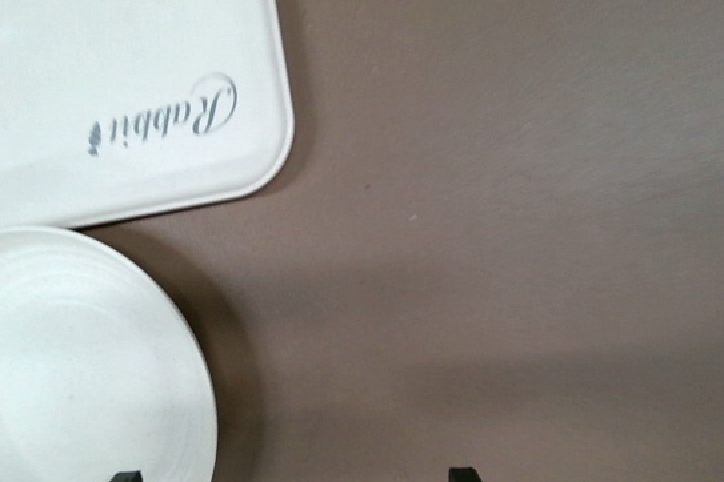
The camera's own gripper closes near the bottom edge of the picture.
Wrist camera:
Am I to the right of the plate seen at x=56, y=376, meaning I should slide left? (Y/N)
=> Y
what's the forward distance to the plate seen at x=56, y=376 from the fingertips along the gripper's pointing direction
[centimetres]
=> 13.2
